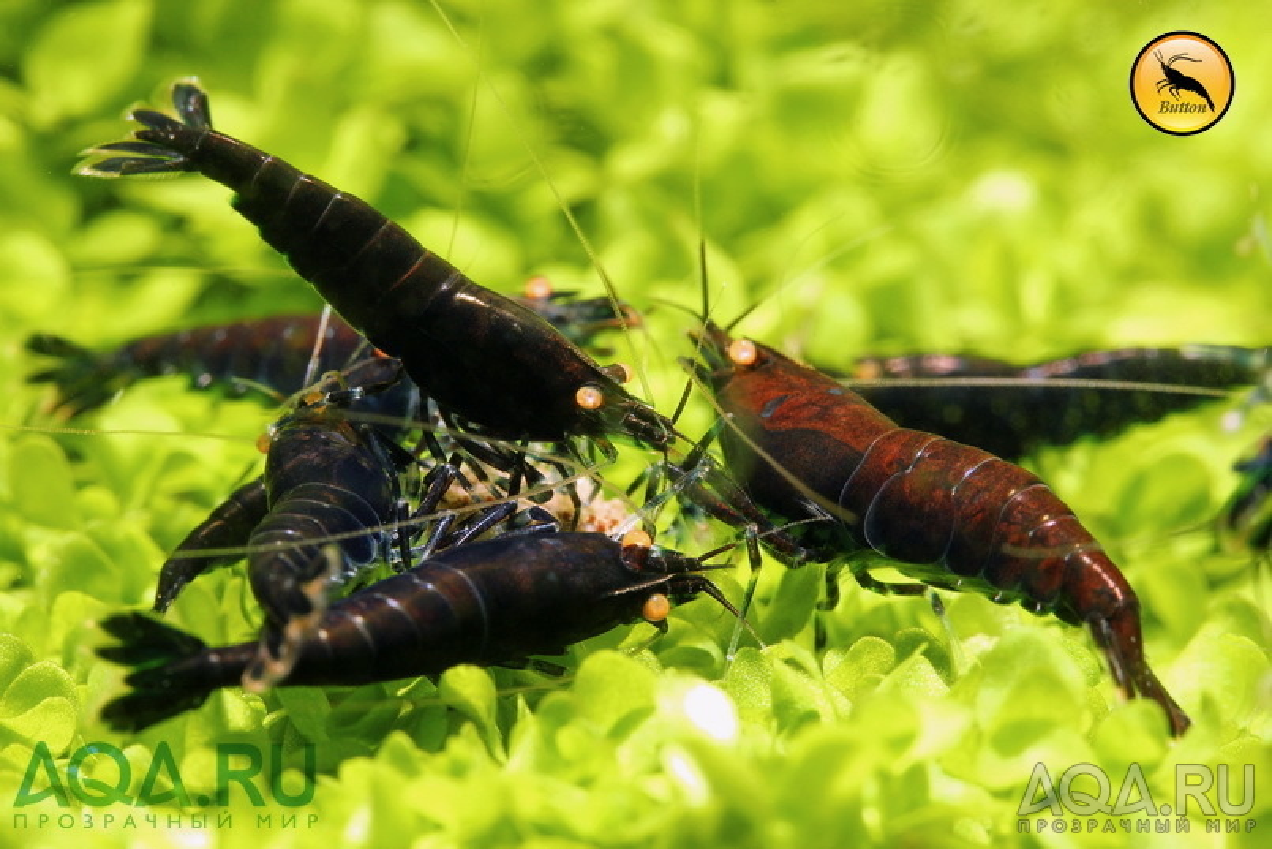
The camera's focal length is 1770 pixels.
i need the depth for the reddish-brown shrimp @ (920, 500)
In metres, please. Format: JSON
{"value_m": 0.070}
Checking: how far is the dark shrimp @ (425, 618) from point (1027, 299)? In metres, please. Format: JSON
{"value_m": 0.054}
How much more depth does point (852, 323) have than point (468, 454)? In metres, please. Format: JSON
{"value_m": 0.026}
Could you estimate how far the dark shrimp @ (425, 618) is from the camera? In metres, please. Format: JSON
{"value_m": 0.062}
